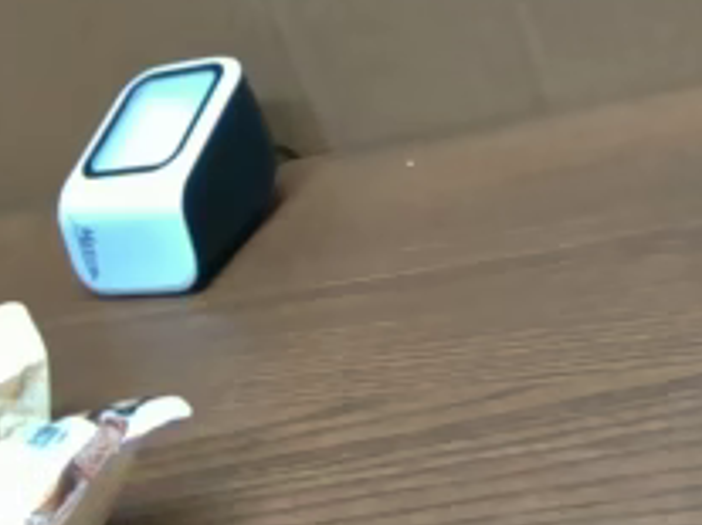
I'd like to know which is nearer the camera: the surface at column 388, row 313 or the surface at column 110, row 306.
Answer: the surface at column 388, row 313
I'm wondering how far the surface at column 629, row 49 is from the surface at column 493, row 306.
Answer: about 8.2 in
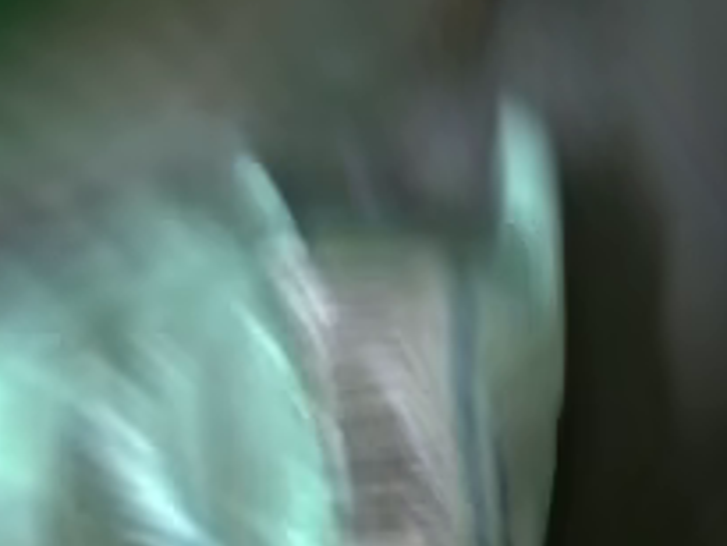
I'm wondering how far the surface at column 672, row 359 is from the surface at column 682, row 164.
Answer: about 0.9 in
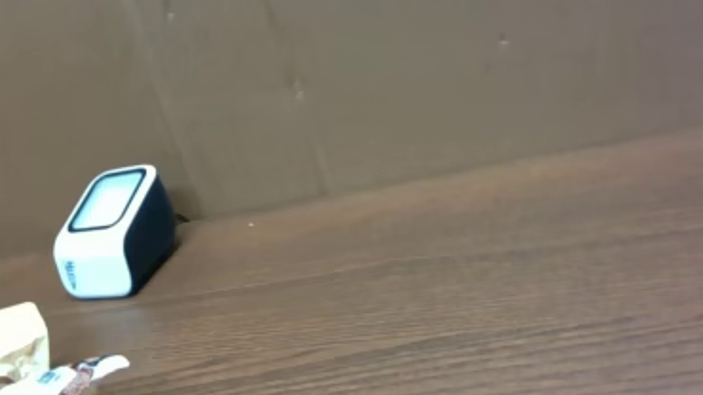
I'm wondering how far the surface at column 82, row 12 is from the surface at column 629, row 386.
Answer: about 22.8 in
